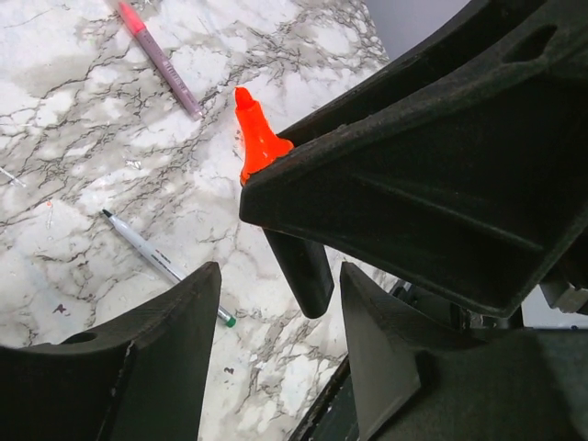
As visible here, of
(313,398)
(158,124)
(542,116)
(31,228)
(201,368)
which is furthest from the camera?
(313,398)

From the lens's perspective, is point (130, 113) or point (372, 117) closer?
point (372, 117)

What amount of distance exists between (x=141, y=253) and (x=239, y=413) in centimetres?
15.7

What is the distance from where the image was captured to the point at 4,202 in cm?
21.9

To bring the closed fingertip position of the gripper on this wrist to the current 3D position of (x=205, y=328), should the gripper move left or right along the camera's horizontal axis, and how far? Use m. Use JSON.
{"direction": "left", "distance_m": 0.024}

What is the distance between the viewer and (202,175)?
31.8 centimetres

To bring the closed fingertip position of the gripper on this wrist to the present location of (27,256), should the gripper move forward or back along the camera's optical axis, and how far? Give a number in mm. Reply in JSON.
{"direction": "forward", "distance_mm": 72}

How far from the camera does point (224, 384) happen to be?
296 mm

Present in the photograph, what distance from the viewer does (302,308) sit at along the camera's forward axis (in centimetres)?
15.2

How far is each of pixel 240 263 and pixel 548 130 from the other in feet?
0.92

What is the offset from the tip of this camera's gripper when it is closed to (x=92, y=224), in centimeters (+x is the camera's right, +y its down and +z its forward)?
(-13.6, -1.9, 10.1)

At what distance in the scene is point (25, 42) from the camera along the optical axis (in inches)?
9.55

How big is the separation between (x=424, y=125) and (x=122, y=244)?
0.24 meters

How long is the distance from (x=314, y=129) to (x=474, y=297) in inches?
2.86

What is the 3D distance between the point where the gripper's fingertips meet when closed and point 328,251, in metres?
0.27

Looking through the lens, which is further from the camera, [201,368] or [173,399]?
[201,368]

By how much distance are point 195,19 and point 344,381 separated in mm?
402

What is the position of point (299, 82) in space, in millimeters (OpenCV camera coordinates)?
(4, -173, 435)

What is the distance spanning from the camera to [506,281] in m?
0.09

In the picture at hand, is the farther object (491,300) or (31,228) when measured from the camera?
(31,228)

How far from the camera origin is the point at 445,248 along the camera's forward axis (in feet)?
0.33

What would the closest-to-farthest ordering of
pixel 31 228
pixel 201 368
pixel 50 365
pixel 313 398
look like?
pixel 50 365
pixel 201 368
pixel 31 228
pixel 313 398

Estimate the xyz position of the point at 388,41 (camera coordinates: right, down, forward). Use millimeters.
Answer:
(159, -320, 624)

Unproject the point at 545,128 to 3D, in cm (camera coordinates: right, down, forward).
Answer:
(5.3, -2.1, 7.7)

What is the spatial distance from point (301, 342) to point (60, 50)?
318 millimetres

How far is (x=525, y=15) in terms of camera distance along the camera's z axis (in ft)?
0.31

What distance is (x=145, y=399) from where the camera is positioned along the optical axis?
0.244 ft
